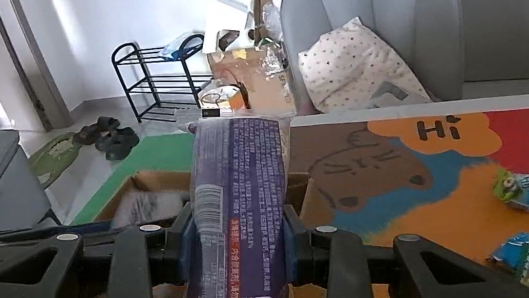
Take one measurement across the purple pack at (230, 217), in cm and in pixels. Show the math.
Physical size ≈ 3.0 cm
Opposite edges: (194, 216), (282, 219)
Size in pixels = √((282 - 194)² + (219 - 216)²) = 88 px
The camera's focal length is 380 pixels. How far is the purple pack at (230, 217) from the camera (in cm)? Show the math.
Depth = focal length · physical size / size in pixels = 380 · 3.0 / 88 = 13.0 cm
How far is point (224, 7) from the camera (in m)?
1.79
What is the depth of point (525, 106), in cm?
38.9
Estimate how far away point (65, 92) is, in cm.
280.2
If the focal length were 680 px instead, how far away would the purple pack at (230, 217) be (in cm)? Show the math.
Depth = focal length · physical size / size in pixels = 680 · 3.0 / 88 = 23.2 cm
